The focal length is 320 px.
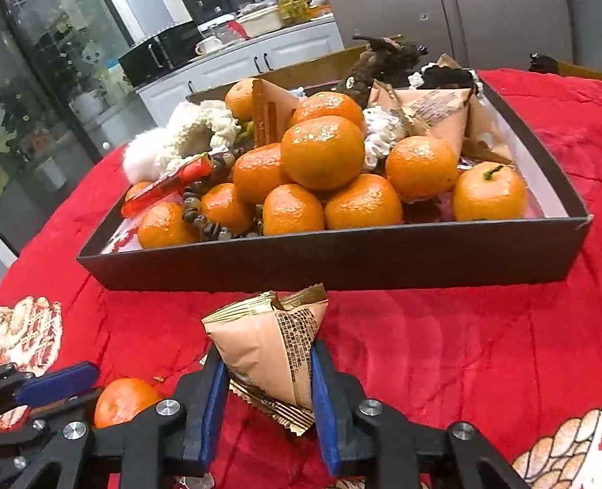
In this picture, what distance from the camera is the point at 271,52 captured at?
4.538ft

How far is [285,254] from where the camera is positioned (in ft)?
0.463

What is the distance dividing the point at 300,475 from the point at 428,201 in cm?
14.4

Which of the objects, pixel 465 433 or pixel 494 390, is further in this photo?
pixel 494 390

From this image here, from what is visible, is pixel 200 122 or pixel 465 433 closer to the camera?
pixel 465 433

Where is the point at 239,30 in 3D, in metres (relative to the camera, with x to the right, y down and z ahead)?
(-0.302, -1.198, 1.433)

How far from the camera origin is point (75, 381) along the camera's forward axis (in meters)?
0.141

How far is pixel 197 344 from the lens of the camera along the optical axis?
15.5 centimetres

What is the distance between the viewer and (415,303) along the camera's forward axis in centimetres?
13.6

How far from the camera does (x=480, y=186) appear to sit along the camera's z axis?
126mm

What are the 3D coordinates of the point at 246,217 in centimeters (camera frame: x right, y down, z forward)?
(-3.2, -1.6, 18.3)

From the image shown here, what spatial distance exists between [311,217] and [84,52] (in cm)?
214.4

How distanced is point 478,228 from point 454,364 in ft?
0.177

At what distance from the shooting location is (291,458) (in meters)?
0.101

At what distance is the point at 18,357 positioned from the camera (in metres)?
0.189

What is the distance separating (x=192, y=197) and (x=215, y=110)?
8.7 cm

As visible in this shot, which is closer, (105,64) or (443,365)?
(443,365)

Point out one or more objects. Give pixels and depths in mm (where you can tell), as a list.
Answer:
- black shallow cardboard tray [320, 263]: 141 mm
- brown bead bracelet [203, 222]
